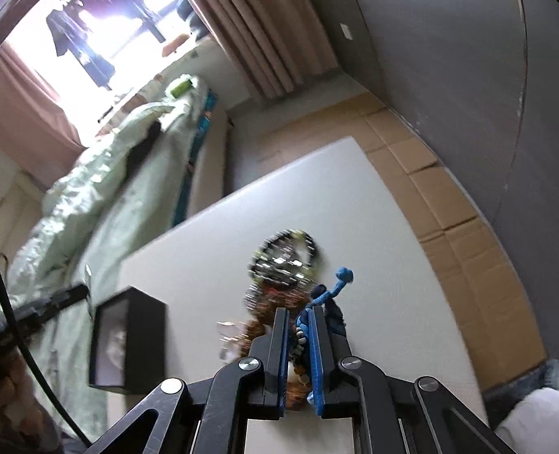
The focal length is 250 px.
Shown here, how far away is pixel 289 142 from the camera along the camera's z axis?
3.890 feet

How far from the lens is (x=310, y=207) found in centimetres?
25.8

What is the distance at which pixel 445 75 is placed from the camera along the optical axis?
451 millimetres

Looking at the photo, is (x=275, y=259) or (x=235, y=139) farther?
(x=235, y=139)

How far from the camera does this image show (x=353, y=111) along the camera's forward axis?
111.0 cm

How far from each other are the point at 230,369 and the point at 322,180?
230 millimetres

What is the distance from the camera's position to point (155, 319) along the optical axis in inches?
9.99

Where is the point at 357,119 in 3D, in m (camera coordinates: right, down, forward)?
(0.352, -0.506, 1.052)

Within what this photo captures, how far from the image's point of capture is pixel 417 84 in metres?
0.63

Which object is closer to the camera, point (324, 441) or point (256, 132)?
point (324, 441)

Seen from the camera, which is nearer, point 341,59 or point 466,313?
point 466,313

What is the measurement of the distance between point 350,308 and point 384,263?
4.5 centimetres

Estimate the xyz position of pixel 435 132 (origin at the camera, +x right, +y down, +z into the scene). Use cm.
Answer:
(50.4, -32.9, 67.0)

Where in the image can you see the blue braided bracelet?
(326, 297)

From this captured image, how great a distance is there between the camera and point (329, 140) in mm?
1054

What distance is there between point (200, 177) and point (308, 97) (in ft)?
3.08

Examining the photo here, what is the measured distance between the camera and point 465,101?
42.5 cm

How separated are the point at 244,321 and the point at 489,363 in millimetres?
563
